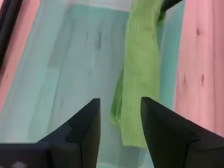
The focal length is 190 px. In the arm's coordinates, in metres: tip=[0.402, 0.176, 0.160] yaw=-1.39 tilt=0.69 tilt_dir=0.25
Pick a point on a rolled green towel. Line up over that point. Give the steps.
Rolled green towel: at (142, 67)
Where the gripper would land: (117, 125)
Offset right in the image ≈ 0.032 m
Offset up in the image ≈ 0.066 m
Image right, in the arm's axes = (cos(yaw), sin(yaw)) = (cos(-1.39), sin(-1.39)) = (0.180, -0.984)
Image up, in the arm's axes = (-sin(yaw), cos(yaw)) = (0.984, 0.180)
Move = offset right * image right + offset up * image up = 0.032 * (0.180, -0.984) + 0.066 * (0.984, 0.180) = (0.071, -0.020) m
Goal = tip + move = (0.402, 0.176) + (0.071, -0.020) = (0.473, 0.156) m
Distance to move = sqrt(0.071^2 + (-0.020)^2) = 0.074 m
Lined up before moving (within 0.02 m)? 0.074 >= 0.02, so no
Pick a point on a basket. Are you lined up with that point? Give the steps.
Basket: at (71, 77)
Where the gripper would land: (117, 125)
Offset right in the image ≈ -0.066 m
Offset up in the image ≈ 0.070 m
Image right, in the arm's axes = (cos(yaw), sin(yaw)) = (cos(-1.39), sin(-1.39)) = (0.180, -0.984)
Image up, in the arm's axes = (-sin(yaw), cos(yaw)) = (0.984, 0.180)
Move = offset right * image right + offset up * image up = -0.066 * (0.180, -0.984) + 0.070 * (0.984, 0.180) = (0.057, 0.078) m
Goal = tip + move = (0.402, 0.176) + (0.057, 0.078) = (0.459, 0.254) m
Distance to move = sqrt(0.057^2 + 0.078^2) = 0.097 m
Lined up (within 0.02 m)? 0.097 >= 0.02, so no
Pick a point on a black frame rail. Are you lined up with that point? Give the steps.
Black frame rail: at (1, 48)
Where the gripper would land: (117, 125)
Offset right in the image ≈ -0.177 m
Offset up in the image ≈ 0.117 m
Image right, in the arm's axes = (cos(yaw), sin(yaw)) = (cos(-1.39), sin(-1.39)) = (0.180, -0.984)
Image up, in the arm's axes = (-sin(yaw), cos(yaw)) = (0.984, 0.180)
Move = offset right * image right + offset up * image up = -0.177 * (0.180, -0.984) + 0.117 * (0.984, 0.180) = (0.083, 0.195) m
Goal = tip + move = (0.402, 0.176) + (0.083, 0.195) = (0.485, 0.371) m
Distance to move = sqrt(0.083^2 + 0.195^2) = 0.212 m
Lined up (within 0.02 m)? 0.212 >= 0.02, so no
